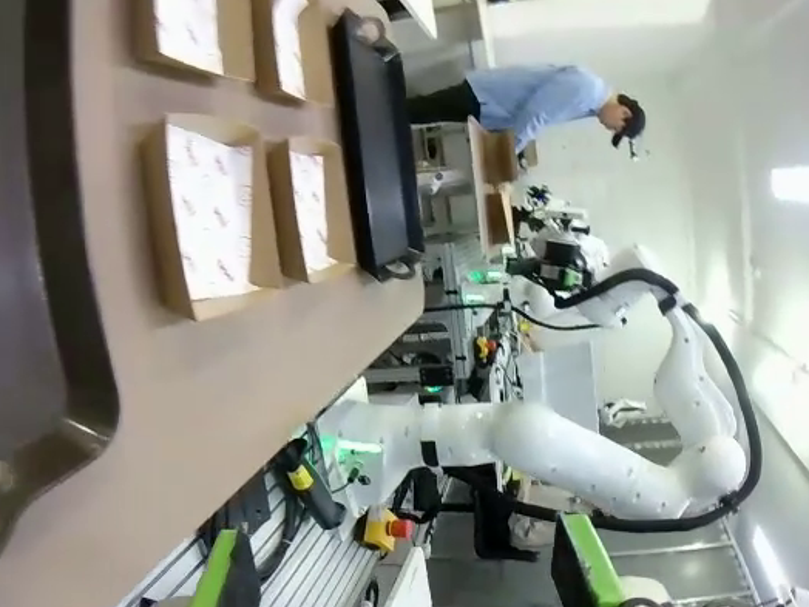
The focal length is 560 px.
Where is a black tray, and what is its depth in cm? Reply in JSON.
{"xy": [371, 90], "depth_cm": 79.4}
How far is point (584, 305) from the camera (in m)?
0.983
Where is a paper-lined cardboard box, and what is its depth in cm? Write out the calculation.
Position in the image: (315, 162)
Edges: (302, 138), (321, 279)
Size in pixels = sqrt((321 - 302)^2 + (279 - 138)^2) = 142 px
True size: about 15.8 cm
Depth = focal length * true size / size in pixels = 560 * 15.8 / 142 = 62.3 cm
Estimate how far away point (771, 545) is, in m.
3.116
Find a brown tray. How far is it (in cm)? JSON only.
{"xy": [27, 397], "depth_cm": 24.6}
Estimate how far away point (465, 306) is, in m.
2.358
